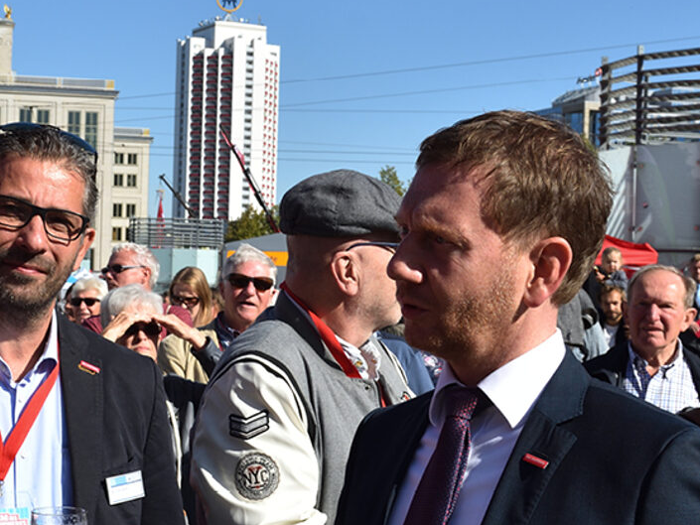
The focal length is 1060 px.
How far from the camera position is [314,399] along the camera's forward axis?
3.33 metres

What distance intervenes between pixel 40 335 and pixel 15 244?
0.30 metres

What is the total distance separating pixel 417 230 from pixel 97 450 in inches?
51.5

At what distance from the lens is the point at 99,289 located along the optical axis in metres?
9.04

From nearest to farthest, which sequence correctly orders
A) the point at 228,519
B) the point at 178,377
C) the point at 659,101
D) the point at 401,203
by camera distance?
the point at 401,203
the point at 228,519
the point at 178,377
the point at 659,101

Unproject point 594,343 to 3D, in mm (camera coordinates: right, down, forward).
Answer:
(2248, 768, 10287)

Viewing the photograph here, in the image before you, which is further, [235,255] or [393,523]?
[235,255]

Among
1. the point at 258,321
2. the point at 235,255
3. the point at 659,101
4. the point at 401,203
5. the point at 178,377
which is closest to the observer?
the point at 401,203

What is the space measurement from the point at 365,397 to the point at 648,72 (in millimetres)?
19714

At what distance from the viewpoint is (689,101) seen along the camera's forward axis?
71.0 ft

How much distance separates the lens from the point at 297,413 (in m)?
3.27

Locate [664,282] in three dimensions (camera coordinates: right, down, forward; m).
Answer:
(2.00, 0.13, 7.16)

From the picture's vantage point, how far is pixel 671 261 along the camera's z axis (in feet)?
58.8

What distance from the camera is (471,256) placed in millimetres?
2305

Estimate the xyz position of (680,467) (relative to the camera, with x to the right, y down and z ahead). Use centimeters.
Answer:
(58, 37, 196)

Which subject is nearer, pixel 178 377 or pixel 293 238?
pixel 293 238

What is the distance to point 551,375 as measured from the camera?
7.40 feet

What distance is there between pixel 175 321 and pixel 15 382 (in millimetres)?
3067

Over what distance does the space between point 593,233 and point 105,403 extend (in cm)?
158

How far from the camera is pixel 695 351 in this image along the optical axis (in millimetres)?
7380

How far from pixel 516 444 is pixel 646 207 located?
658 inches

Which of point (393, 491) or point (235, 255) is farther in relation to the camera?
point (235, 255)

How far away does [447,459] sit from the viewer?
2218mm
